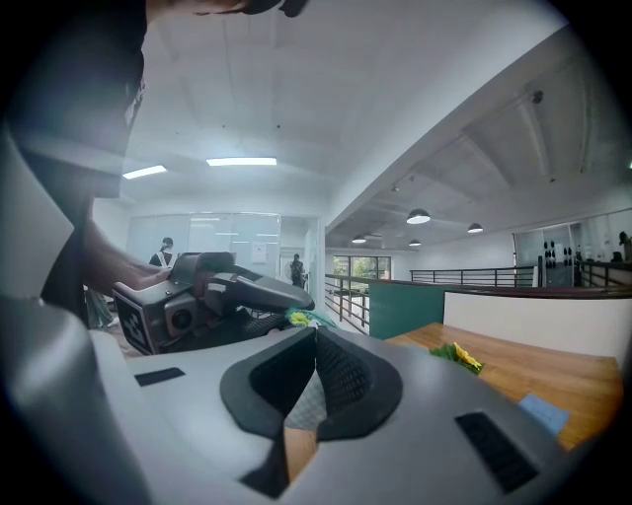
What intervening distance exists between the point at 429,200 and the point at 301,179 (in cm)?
349.2

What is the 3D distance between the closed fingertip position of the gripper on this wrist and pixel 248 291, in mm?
67

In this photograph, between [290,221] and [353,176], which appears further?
[290,221]

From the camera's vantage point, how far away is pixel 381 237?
503.4cm

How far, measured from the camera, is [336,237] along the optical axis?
197.83 inches

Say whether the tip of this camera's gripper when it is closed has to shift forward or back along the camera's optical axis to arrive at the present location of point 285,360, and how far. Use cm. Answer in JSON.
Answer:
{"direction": "back", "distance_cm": 3.5}

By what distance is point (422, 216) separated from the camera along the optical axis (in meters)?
2.578

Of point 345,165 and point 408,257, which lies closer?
point 345,165

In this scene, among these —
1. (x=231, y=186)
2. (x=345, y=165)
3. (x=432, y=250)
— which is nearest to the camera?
(x=345, y=165)

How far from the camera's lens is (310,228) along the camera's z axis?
141.86 inches

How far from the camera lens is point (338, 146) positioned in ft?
8.247

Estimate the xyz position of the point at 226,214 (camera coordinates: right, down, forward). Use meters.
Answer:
(-2.027, -0.880, 2.946)

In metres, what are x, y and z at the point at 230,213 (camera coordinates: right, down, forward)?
(-1.925, -0.895, 2.947)

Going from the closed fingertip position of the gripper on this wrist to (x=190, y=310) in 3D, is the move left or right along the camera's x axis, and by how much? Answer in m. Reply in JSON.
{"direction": "left", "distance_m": 0.106}

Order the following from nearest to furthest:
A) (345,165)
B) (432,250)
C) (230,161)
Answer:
(230,161) < (345,165) < (432,250)

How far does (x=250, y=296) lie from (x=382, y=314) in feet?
4.208

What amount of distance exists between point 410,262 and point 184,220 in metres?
7.523

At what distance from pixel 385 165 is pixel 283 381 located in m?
1.832

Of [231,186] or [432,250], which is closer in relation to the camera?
[231,186]

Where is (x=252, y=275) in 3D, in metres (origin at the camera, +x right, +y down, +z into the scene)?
(-0.069, 0.023, 0.149)

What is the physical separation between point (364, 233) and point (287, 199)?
294.1 cm

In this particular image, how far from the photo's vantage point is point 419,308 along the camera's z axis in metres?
0.868

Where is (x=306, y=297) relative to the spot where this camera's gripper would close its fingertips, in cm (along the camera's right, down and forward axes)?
(-0.4, -0.9, 3.9)

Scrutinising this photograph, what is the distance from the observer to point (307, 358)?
90mm

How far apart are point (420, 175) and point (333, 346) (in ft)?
12.686

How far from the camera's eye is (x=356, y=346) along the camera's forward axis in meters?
0.071

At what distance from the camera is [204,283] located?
0.132 metres
